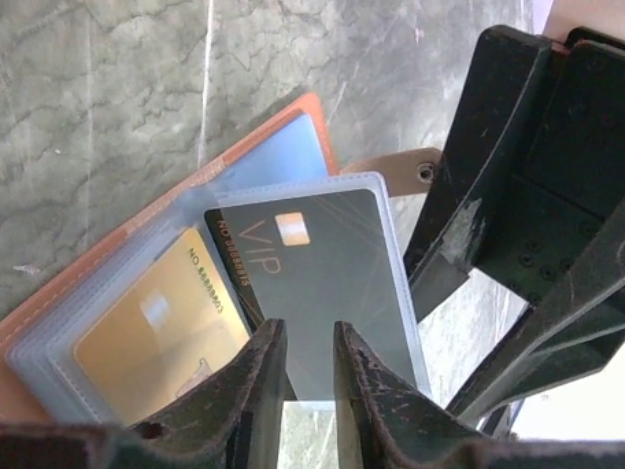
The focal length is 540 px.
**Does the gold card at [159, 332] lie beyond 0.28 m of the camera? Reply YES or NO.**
NO

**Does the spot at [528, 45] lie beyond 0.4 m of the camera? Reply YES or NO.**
NO

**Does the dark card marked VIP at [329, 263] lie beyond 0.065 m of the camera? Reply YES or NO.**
YES

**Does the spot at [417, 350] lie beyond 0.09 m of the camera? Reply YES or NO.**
YES

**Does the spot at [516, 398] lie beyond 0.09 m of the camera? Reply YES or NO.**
YES

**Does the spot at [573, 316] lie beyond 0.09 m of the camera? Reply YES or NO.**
YES

